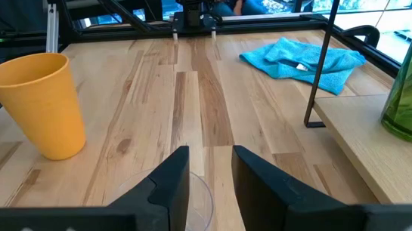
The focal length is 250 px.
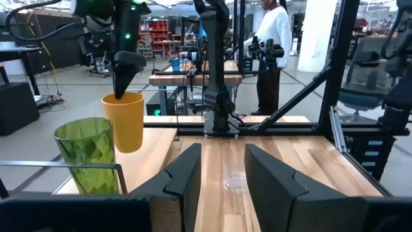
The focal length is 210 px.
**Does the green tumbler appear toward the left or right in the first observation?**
Right.

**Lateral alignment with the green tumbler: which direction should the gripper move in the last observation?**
Left.

